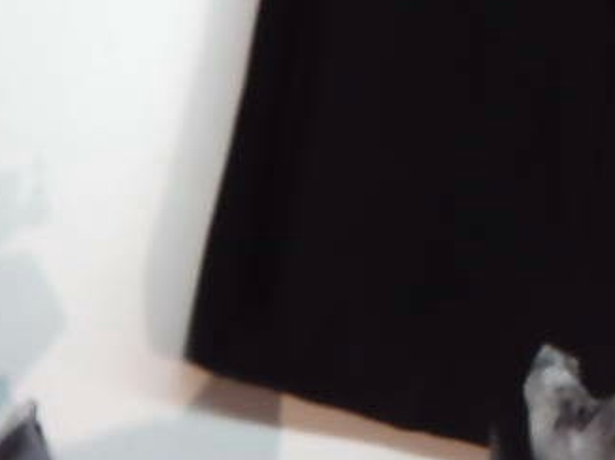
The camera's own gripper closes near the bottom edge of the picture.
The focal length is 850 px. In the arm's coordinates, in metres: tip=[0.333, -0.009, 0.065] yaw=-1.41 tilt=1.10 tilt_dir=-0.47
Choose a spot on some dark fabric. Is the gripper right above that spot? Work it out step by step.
Dark fabric: at (549, 108)
Going straight down, the gripper lands at: (72, 427)
Error right in the picture ~ 0.132 m
Error up in the picture ~ 0.078 m
Picture right, in the arm's axes = (cos(yaw), sin(yaw)) = (cos(-1.41), sin(-1.41)) = (0.160, -0.987)
Picture up, in the arm's axes = (-sin(yaw), cos(yaw)) = (0.987, 0.160)
Move = error right * picture right + error up * picture up = 0.132 * (0.160, -0.987) + 0.078 * (0.987, 0.160) = (0.098, -0.118) m
Target = tip + move = (0.333, -0.009) + (0.098, -0.118) = (0.431, -0.127) m
Distance to move = sqrt(0.098**2 + (-0.118)**2) = 0.153 m
Lined up (within 0.02 m)? 0.153 >= 0.02, so no
